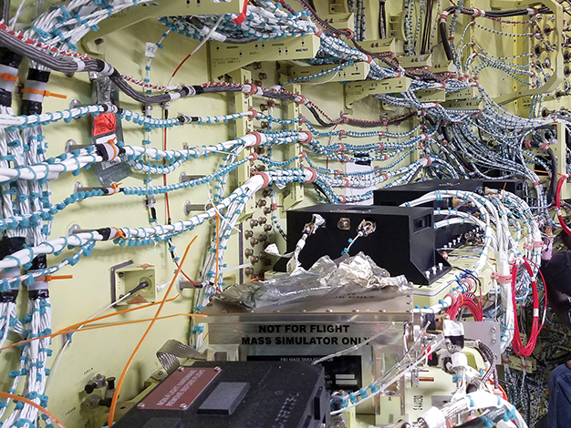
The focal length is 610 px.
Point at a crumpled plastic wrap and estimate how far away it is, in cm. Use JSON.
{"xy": [315, 283], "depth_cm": 137.9}
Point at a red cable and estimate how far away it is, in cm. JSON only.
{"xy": [534, 319], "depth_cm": 184.1}
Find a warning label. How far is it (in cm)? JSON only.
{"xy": [303, 335], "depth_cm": 127.5}
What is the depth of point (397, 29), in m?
2.87
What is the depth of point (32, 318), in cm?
124.9
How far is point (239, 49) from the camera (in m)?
1.77
